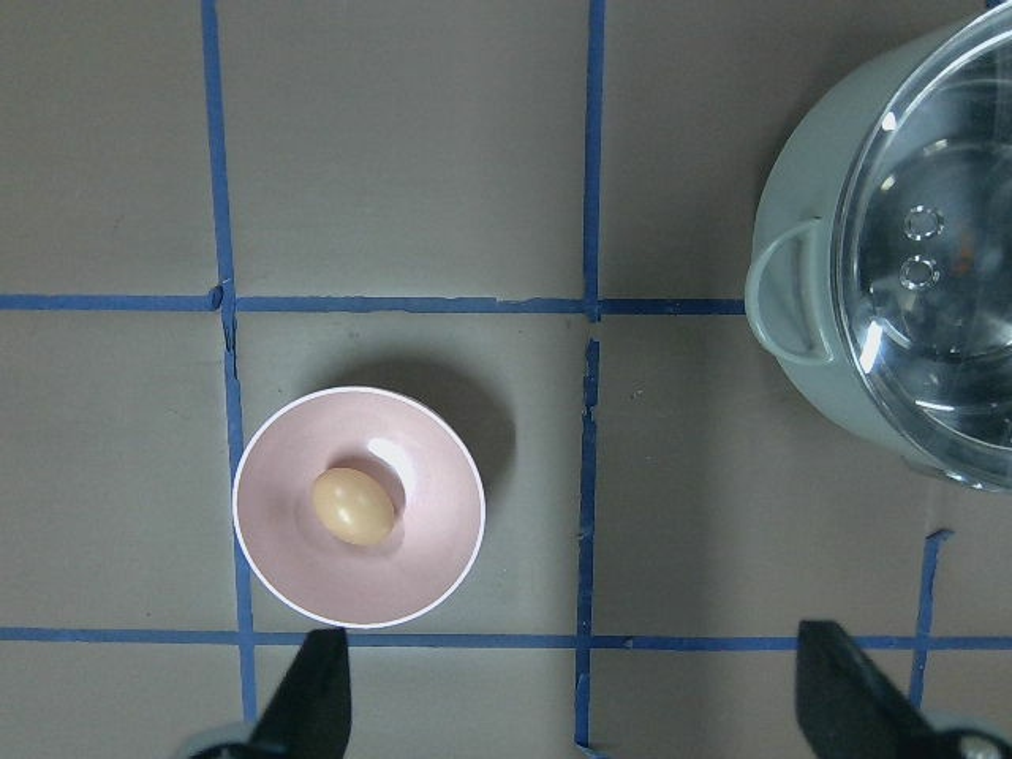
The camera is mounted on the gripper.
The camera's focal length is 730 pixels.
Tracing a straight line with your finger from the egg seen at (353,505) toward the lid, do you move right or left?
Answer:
Right
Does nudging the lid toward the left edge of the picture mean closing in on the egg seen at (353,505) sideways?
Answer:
Yes
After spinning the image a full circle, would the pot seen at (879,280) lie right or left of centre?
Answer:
Right
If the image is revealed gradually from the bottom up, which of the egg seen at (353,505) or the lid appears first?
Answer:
The egg
